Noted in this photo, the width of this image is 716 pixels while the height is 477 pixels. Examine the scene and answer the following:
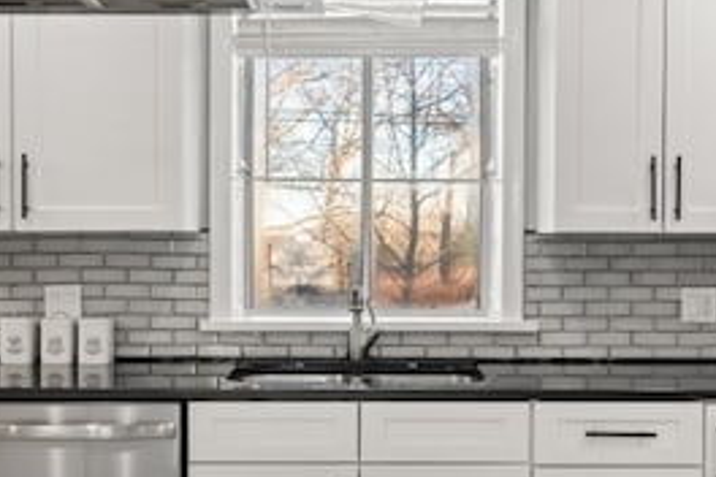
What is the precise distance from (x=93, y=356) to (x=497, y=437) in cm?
129

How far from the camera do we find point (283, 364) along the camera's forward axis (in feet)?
13.7

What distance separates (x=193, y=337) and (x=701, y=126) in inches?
66.6

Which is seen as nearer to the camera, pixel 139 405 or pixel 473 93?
pixel 139 405

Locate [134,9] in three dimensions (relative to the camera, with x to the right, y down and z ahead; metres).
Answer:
(-0.33, -0.34, 2.00)

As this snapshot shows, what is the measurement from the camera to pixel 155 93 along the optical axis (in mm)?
3948

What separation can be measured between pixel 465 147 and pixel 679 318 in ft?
2.87

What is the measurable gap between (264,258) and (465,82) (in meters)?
0.86

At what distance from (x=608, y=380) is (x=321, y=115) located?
4.19ft

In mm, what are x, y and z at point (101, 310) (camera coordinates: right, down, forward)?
(-815, 229, 4304)

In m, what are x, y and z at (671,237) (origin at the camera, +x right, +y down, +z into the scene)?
(0.98, 0.00, 4.24)

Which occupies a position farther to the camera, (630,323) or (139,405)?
(630,323)

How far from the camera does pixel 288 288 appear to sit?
4373mm

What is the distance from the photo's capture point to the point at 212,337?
169 inches

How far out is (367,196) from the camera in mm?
4367

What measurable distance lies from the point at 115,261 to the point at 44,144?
509mm

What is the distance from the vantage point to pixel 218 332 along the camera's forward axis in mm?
4285

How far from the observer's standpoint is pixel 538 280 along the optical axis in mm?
4300

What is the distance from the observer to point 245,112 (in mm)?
4342

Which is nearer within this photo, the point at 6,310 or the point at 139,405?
the point at 139,405

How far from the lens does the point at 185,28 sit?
156 inches
